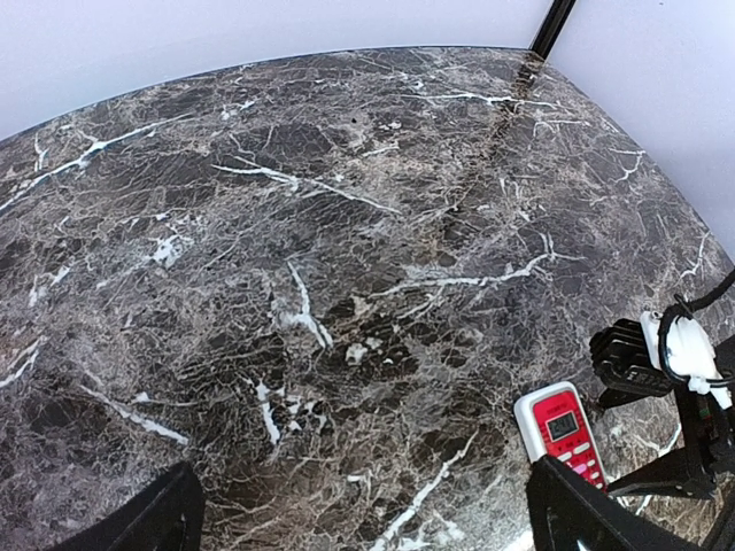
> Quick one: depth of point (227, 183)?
The range from the camera to point (227, 183) is 31.8cm.
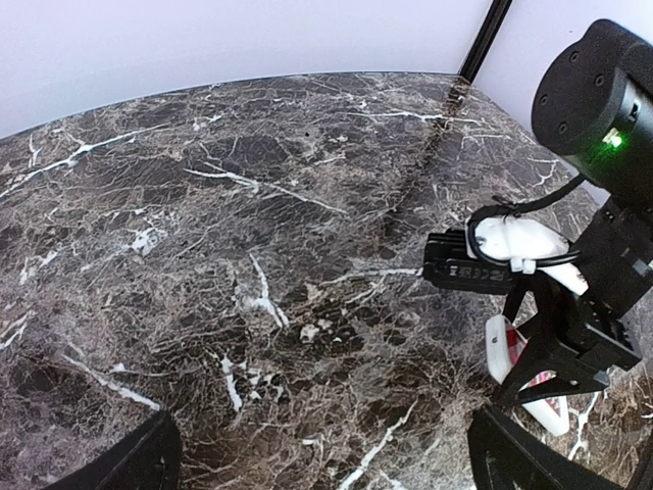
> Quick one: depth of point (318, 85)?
The range from the camera to point (318, 85) is 49.8cm.
